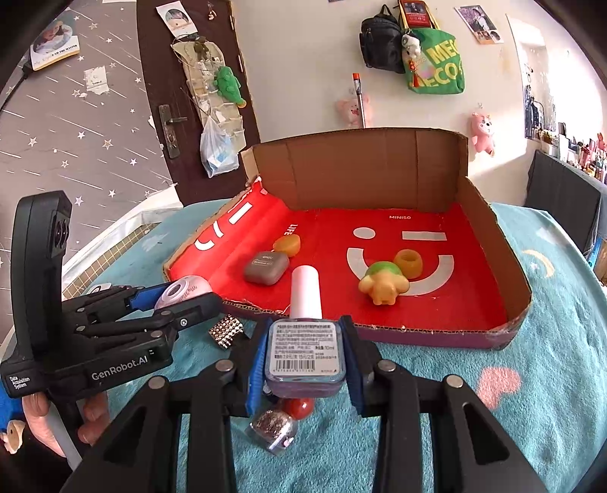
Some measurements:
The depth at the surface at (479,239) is 217 mm.
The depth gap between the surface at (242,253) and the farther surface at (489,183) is 712 mm.
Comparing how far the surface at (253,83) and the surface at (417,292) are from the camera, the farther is the surface at (253,83).
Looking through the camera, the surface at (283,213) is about 419 mm away.
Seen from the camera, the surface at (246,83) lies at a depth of 1162 mm.
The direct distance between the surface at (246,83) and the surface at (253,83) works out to 55 mm.
